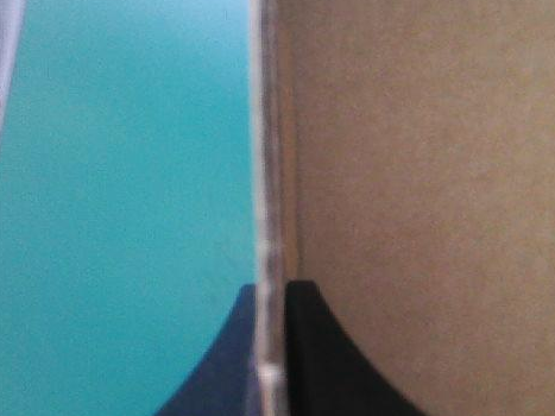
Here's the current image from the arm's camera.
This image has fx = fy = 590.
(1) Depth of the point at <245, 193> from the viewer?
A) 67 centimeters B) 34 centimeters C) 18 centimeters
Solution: B) 34 centimeters
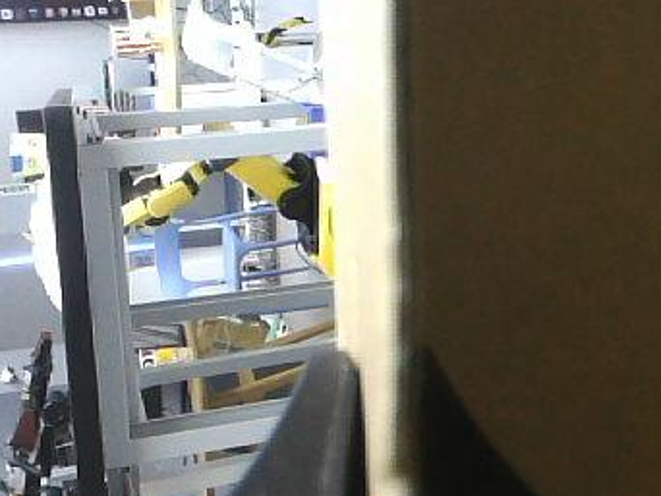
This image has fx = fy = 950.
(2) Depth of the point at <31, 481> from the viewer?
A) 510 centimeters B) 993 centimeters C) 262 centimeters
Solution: C) 262 centimeters
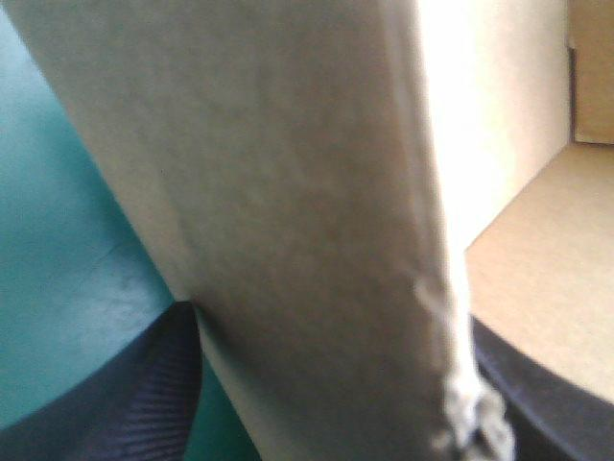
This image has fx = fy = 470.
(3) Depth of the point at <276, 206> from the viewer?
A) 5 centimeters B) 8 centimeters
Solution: B) 8 centimeters
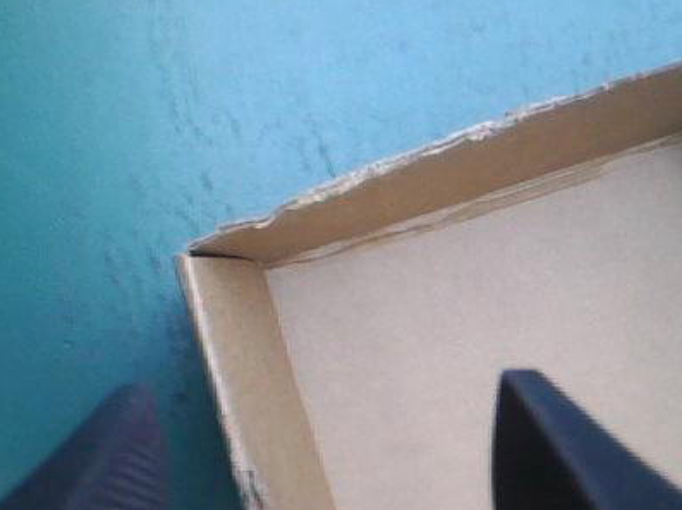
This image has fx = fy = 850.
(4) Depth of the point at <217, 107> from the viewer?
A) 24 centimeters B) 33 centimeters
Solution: B) 33 centimeters
